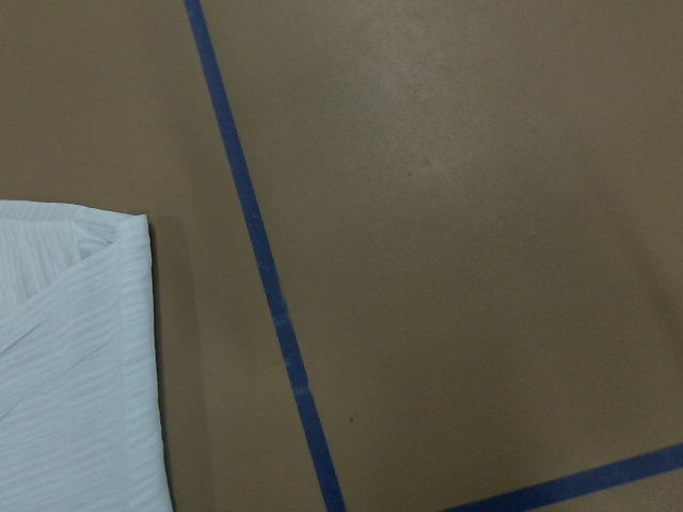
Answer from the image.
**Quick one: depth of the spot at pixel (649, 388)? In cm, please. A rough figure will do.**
23

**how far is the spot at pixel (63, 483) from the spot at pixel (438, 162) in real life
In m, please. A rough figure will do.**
0.27

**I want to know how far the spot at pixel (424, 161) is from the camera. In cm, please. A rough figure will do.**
27

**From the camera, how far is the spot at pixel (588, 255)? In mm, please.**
241

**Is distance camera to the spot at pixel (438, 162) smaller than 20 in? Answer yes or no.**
Yes.

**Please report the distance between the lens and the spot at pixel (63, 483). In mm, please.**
276

